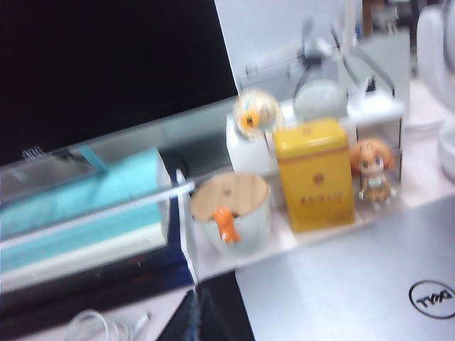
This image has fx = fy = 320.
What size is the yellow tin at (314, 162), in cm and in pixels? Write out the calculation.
Actual size ≈ 13.9 cm
Opposite edges: (307, 123), (326, 226)
Apparent size = √((326 - 307)² + (226 - 123)²) = 105 px
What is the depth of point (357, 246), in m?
0.380
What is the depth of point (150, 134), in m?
0.589
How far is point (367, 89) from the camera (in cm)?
51.1
